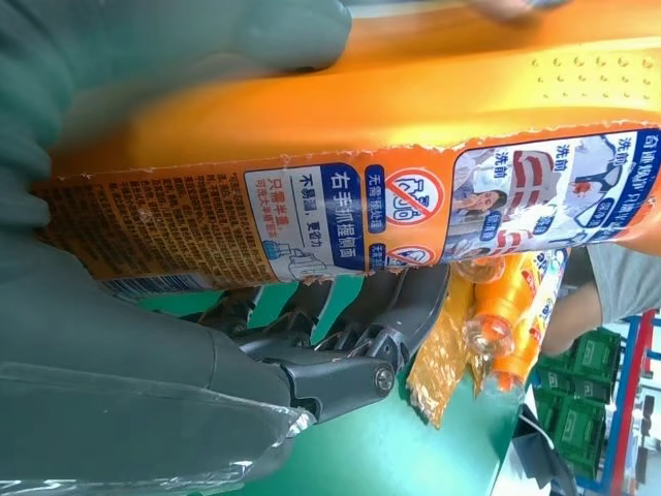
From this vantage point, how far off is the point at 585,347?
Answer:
255 centimeters.
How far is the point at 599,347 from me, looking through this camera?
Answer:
252 centimeters.
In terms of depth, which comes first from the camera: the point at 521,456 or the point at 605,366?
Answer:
The point at 521,456.
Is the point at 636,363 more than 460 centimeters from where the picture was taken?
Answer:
No.
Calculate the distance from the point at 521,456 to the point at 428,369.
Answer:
52 centimeters.
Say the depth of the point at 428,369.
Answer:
51 centimeters.
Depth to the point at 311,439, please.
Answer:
36 centimeters.
